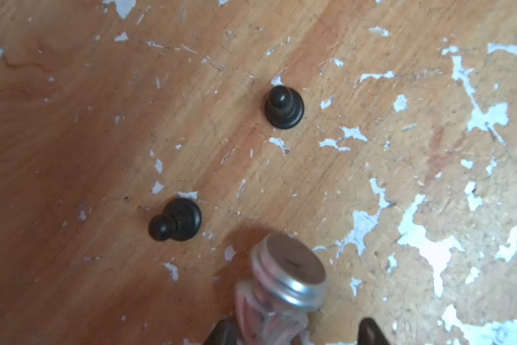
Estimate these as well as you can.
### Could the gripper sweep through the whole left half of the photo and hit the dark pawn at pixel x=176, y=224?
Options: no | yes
yes

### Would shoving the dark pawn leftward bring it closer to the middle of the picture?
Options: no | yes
no

